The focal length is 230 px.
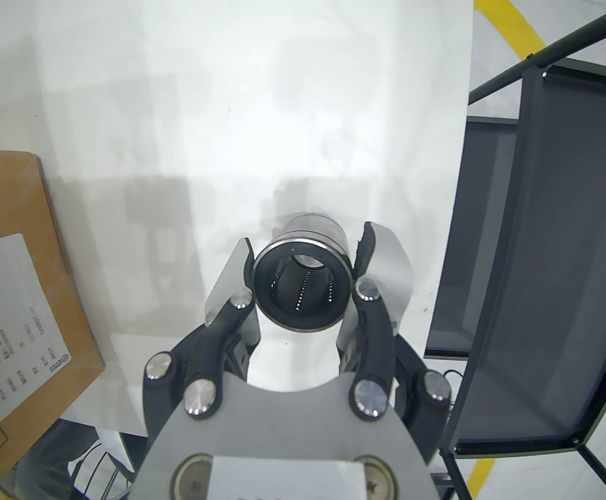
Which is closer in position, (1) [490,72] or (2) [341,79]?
(2) [341,79]

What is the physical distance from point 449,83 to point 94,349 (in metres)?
0.395

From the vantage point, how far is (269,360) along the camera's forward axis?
0.218 metres

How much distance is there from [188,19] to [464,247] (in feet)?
2.879

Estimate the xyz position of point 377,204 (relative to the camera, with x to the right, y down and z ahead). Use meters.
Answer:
(0.060, -0.027, 0.168)

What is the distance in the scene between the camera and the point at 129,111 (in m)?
0.164

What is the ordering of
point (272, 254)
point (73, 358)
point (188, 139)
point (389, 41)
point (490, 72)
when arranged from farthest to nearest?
point (490, 72)
point (73, 358)
point (188, 139)
point (389, 41)
point (272, 254)

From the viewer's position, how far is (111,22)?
0.147 metres

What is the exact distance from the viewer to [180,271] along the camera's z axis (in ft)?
0.650

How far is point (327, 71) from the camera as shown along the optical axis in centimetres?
14.7

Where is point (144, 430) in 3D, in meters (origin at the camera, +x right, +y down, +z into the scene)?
(-0.195, 0.241, 0.268)

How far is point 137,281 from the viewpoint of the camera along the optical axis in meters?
0.205

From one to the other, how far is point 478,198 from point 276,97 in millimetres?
802

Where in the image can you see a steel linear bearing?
(303, 279)

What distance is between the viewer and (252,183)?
17.1 cm

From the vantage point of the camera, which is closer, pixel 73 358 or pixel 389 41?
pixel 389 41

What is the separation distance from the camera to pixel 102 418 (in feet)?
0.881

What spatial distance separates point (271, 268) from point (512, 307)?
511 millimetres
